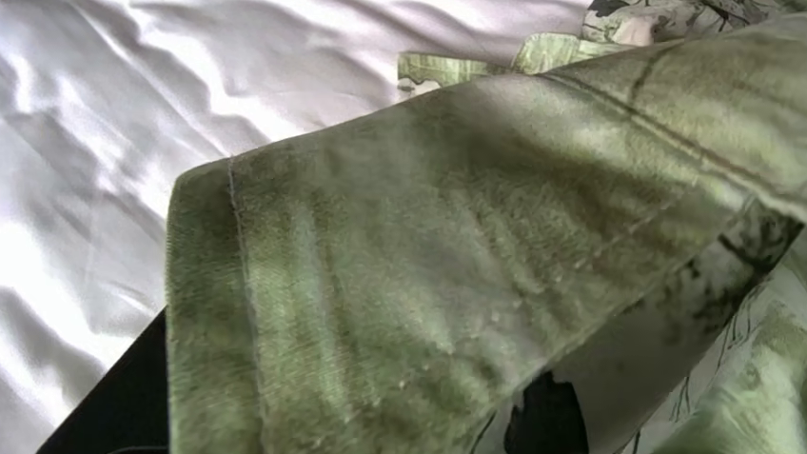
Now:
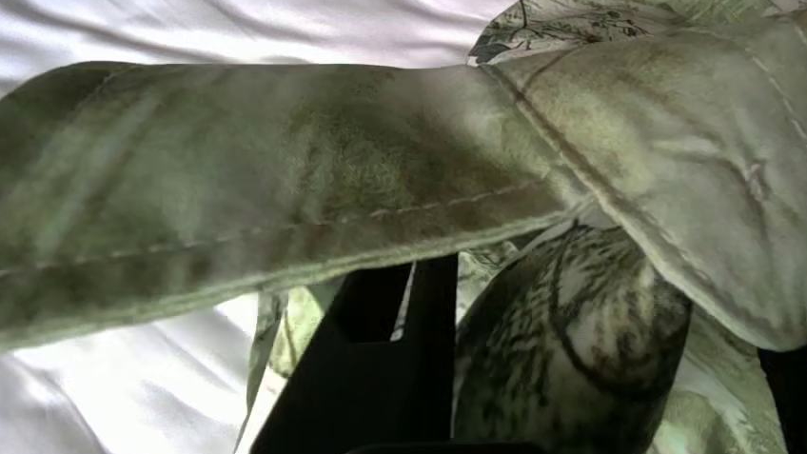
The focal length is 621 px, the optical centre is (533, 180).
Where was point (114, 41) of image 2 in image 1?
out of view
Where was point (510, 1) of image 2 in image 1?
out of view
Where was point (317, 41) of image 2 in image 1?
out of view
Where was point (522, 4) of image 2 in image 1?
out of view
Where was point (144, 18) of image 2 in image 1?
out of view
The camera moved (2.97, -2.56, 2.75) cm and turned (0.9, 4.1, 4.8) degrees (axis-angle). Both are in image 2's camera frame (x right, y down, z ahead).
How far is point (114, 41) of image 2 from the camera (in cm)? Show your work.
Same point in image 1: out of view, so can't triangulate
Estimated depth ≈ 32.5 cm
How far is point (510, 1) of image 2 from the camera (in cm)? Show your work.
Same point in image 1: out of view, so can't triangulate
Estimated depth ≈ 35.5 cm
